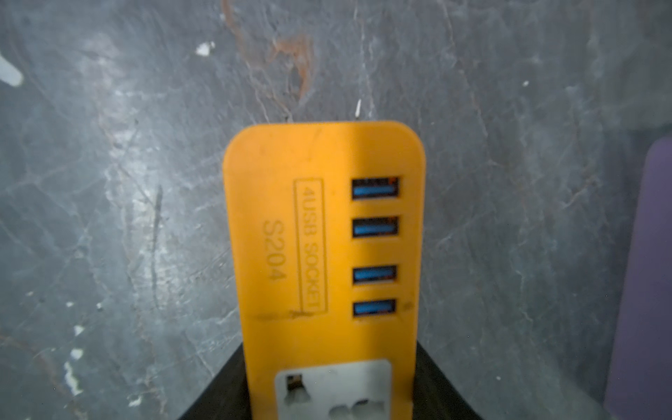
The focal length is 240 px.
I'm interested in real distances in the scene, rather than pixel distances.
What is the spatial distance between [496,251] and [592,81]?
0.08 metres

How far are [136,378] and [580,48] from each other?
21.7 centimetres

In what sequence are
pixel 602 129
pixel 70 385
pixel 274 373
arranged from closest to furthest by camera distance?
pixel 274 373 → pixel 70 385 → pixel 602 129

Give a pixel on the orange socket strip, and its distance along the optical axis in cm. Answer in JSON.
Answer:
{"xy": [319, 233], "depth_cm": 5.6}

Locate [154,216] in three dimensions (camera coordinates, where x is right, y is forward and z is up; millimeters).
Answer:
(-60, 81, -3)

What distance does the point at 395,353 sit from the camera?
66 mm

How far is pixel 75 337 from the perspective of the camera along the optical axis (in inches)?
3.30

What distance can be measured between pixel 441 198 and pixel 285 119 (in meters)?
0.07

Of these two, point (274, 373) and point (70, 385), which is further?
point (70, 385)

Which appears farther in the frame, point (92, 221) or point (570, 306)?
point (570, 306)

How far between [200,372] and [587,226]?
7.47 inches

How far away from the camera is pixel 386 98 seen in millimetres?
87

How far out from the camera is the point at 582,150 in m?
0.11

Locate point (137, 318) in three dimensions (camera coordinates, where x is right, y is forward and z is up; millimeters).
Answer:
(-70, 86, -38)

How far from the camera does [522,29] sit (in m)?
0.09

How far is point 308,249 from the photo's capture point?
56 mm

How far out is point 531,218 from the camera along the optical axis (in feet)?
0.36

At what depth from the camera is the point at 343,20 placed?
0.08 meters
